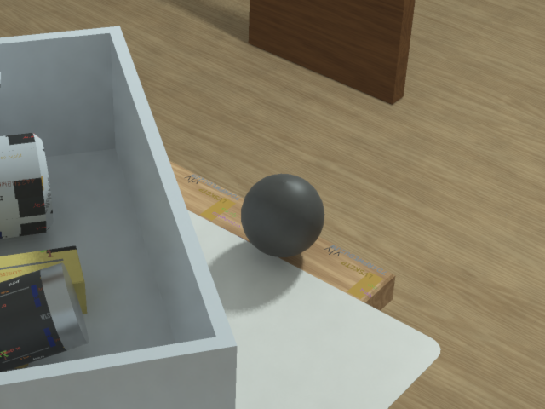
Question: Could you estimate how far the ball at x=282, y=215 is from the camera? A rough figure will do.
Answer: 0.9 m

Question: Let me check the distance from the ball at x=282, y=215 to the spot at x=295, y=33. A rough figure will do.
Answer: 1.8 m

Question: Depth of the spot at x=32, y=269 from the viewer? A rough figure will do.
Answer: 0.9 m

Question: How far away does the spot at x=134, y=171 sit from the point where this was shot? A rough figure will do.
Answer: 1.0 m

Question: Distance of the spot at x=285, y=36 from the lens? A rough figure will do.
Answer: 2.7 m

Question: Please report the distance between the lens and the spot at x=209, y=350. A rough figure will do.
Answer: 0.7 m

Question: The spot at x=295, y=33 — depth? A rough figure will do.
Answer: 2.6 m

